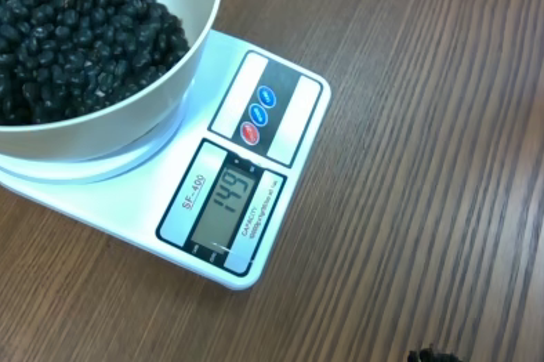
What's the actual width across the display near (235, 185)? 2.1 centimetres
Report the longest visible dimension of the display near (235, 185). It comes to about 5.1 centimetres.
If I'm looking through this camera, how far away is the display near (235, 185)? 26.3 centimetres from the camera.
